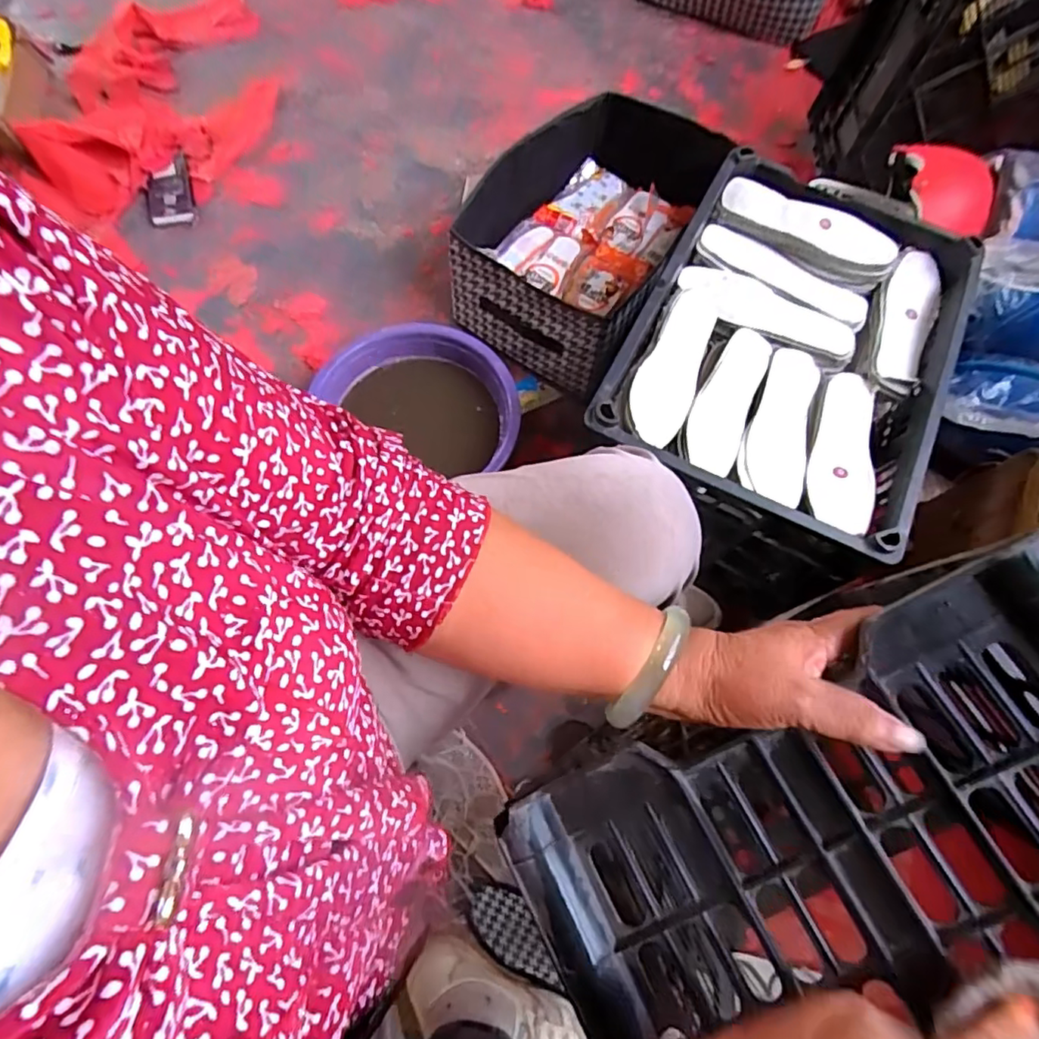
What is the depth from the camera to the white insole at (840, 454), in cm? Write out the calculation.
Opposite edges: (841, 372), (841, 531)
Real size across the line of sight ≈ 18.2 cm
Size in pixels = 531 - 372 = 159 px
Focal length ≈ 580 px
Depth = focal length × real size / size in pixels = 580 × 18.2 / 159 = 66.4 cm
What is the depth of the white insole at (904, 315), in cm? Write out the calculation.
Opposite edges: (923, 251), (881, 388)
Real size across the line of sight ≈ 17.8 cm
Size in pixels = √((923 - 881)² + (388 - 251)²) = 143 px
Depth = focal length × real size / size in pixels = 580 × 17.8 / 143 = 72.2 cm
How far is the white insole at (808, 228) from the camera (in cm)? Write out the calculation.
Opposite edges: (722, 194), (891, 271)
Real size across the line of sight ≈ 24.4 cm
Size in pixels = √((891 - 722)² + (271 - 194)²) = 186 px
Depth = focal length × real size / size in pixels = 580 × 24.4 / 186 = 76.1 cm
